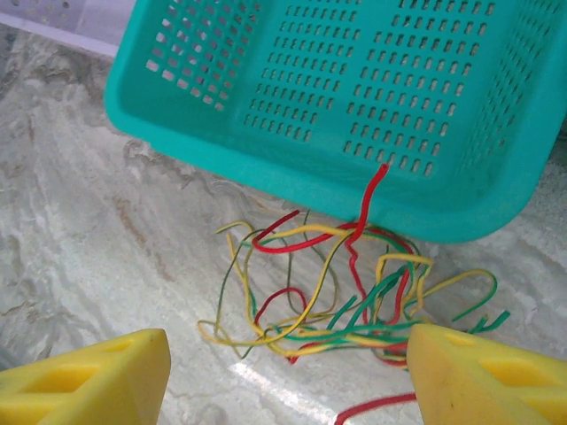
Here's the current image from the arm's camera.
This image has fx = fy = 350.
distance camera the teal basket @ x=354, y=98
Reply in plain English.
The teal basket @ x=354, y=98 sits 0.273 m from the camera.
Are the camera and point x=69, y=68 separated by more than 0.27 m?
Yes.
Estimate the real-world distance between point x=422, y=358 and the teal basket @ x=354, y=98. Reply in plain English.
Taking depth into account, point x=422, y=358 and the teal basket @ x=354, y=98 are 0.227 m apart.
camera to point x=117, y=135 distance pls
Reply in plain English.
The camera is separated from point x=117, y=135 by 0.387 m.
